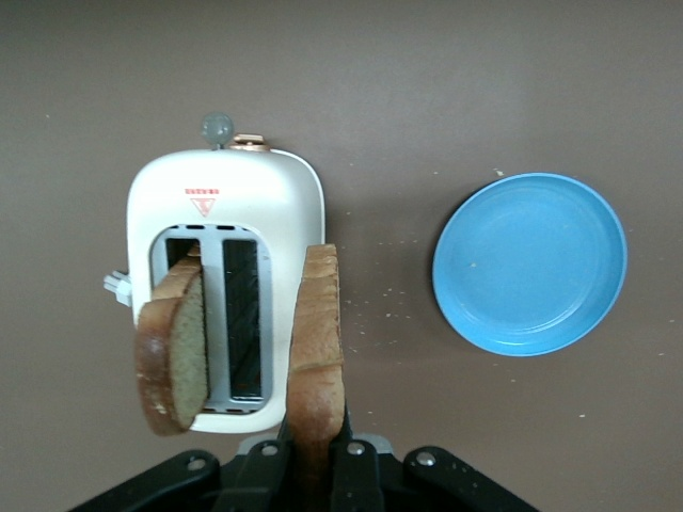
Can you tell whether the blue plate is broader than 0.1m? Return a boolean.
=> true
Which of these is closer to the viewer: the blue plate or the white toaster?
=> white toaster
